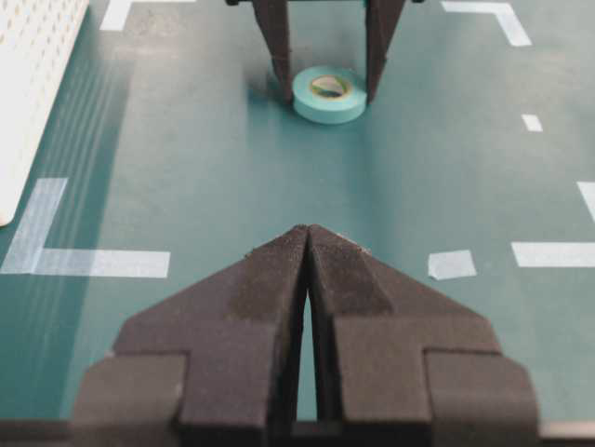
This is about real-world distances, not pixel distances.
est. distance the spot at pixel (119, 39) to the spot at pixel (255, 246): 23.2 cm
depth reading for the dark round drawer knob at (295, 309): not visible
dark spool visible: N
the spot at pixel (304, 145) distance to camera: 38.9 cm
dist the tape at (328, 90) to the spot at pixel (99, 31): 19.4 cm
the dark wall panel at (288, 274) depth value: no dark wall panel visible
